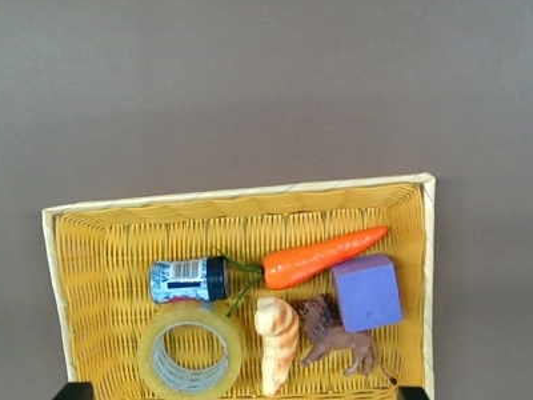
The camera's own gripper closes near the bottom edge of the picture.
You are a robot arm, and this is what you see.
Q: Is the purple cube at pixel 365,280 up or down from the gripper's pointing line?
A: down
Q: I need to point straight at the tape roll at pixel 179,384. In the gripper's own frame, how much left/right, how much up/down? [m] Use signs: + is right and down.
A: [-0.100, 0.176]
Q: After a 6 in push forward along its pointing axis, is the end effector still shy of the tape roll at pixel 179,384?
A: Yes.
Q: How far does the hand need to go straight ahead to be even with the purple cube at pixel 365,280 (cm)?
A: 35.4
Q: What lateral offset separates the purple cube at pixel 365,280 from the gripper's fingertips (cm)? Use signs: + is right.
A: 9.6
